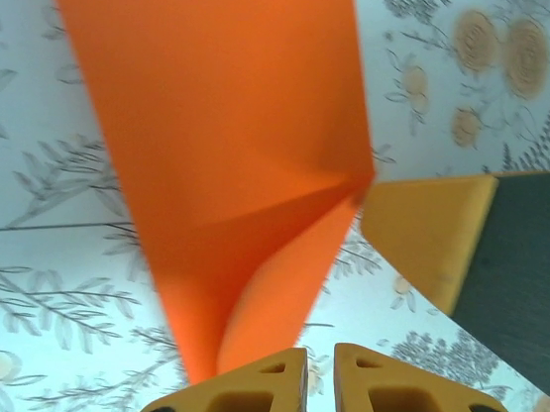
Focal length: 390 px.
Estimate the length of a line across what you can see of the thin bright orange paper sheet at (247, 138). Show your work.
Physical span ≈ 9.4 cm
Endpoints: (121, 182), (363, 99)
Apparent span = √((363 - 121)² + (182 - 99)²) = 256 px
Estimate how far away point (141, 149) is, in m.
0.12
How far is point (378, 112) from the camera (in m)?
0.16
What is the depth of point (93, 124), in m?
0.11
